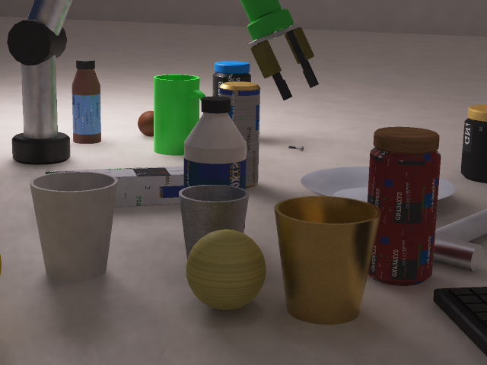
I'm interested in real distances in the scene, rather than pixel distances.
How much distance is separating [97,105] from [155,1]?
287.4 centimetres

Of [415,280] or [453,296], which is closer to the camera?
[453,296]

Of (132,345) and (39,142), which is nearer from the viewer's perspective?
(132,345)

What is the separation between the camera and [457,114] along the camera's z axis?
179.7 cm

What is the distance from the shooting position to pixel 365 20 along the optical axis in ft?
12.94

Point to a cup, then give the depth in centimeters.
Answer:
(74, 222), 80.2 centimeters

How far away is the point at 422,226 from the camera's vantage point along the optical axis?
81.3 cm

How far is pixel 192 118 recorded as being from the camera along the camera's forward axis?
136.0cm

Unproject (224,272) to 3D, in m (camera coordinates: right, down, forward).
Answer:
(-0.015, 0.073, 0.727)

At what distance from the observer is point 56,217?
801 mm

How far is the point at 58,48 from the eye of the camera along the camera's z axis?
1.28 meters

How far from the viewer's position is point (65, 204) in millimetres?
795

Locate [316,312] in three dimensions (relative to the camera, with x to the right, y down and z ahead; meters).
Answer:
(0.059, 0.107, 0.734)

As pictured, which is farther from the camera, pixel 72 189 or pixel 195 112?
pixel 195 112

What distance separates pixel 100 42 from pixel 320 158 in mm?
1988

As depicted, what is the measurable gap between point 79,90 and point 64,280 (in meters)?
0.64

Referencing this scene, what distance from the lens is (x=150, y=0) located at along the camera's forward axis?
4.21 m

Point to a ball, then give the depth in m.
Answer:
[146, 123], 1.483 m

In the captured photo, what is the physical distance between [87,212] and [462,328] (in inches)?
13.29
